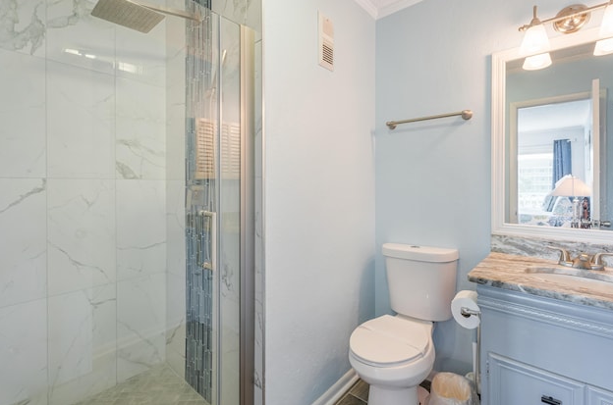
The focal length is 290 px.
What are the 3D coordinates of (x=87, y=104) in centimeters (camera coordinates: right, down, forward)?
(-115, -52, 154)

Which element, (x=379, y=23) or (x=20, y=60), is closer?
(x=20, y=60)

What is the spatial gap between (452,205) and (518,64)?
0.82 meters

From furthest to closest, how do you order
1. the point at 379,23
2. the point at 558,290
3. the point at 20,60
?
the point at 379,23
the point at 20,60
the point at 558,290

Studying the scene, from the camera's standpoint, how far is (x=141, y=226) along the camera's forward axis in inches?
69.2

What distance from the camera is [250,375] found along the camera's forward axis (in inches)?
53.8

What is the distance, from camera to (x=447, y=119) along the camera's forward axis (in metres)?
1.77

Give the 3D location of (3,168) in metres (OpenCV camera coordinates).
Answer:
(-1.38, -0.16, 1.33)

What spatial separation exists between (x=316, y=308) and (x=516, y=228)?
114cm

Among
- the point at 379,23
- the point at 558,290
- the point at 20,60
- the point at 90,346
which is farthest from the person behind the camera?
the point at 379,23

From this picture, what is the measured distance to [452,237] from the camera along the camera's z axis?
1774 mm

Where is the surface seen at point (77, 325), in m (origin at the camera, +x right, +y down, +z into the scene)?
(-1.24, 0.66, 1.58)

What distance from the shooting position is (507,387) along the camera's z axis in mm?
1145

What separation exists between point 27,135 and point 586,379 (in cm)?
246

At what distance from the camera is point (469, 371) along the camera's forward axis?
176cm

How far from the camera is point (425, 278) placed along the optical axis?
170 centimetres

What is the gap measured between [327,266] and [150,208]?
1107 millimetres

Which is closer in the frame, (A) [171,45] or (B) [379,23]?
(A) [171,45]

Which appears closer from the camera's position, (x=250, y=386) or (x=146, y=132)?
(x=250, y=386)

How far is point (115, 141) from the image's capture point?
164cm

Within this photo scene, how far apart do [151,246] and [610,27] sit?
2.53m

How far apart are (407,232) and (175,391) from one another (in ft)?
5.32

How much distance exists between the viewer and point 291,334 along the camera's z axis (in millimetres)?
1453
